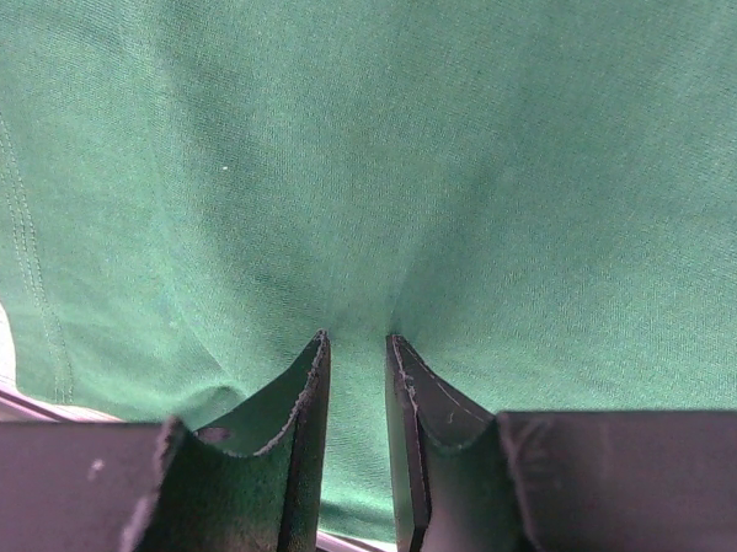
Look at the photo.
[INFO] the point at (271, 199) vs the point at (521, 127) depth delta: 2.7 cm
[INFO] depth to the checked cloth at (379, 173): checked cloth not visible
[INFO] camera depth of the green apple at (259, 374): not found
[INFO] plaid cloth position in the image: can't see any plaid cloth
